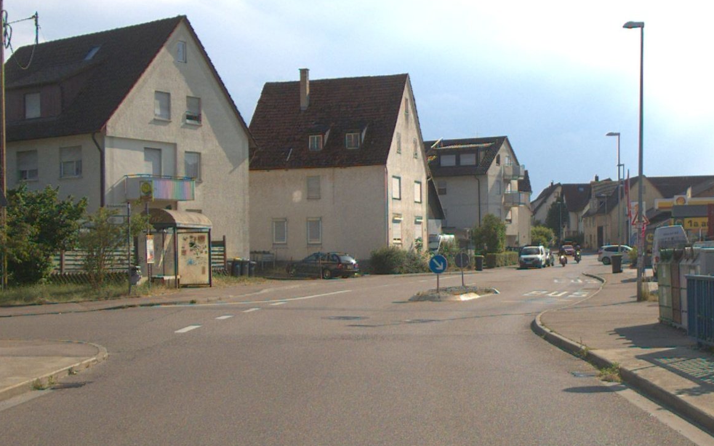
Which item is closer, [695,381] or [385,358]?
[695,381]

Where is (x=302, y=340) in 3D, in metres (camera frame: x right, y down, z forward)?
(-0.90, 1.87, 16.69)

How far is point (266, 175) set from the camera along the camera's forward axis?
65636 millimetres

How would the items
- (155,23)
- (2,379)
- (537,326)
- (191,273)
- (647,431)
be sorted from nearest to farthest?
1. (647,431)
2. (2,379)
3. (537,326)
4. (191,273)
5. (155,23)

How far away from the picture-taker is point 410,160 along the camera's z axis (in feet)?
225

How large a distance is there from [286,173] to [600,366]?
176ft

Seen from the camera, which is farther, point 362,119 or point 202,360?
point 362,119

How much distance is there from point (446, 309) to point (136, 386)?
14690 millimetres

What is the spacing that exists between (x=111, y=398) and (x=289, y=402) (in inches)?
90.6

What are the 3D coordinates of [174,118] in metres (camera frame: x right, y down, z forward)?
(-8.69, -4.76, 48.26)

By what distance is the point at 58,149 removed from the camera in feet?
154

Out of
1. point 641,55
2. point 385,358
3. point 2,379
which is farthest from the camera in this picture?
point 641,55

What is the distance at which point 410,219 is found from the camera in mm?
67948

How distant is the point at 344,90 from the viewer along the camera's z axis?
68359mm

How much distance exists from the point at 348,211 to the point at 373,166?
3208 millimetres

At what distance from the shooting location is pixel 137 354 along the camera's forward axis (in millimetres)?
15130

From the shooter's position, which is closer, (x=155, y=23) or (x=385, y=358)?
(x=385, y=358)

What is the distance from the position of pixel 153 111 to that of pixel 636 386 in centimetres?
3924

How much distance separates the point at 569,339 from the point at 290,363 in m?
5.08

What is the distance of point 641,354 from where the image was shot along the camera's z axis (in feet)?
41.5

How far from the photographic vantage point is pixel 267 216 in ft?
215

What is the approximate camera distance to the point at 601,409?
9.11 meters

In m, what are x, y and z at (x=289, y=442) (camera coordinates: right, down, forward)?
(-0.51, 1.59, 7.62)
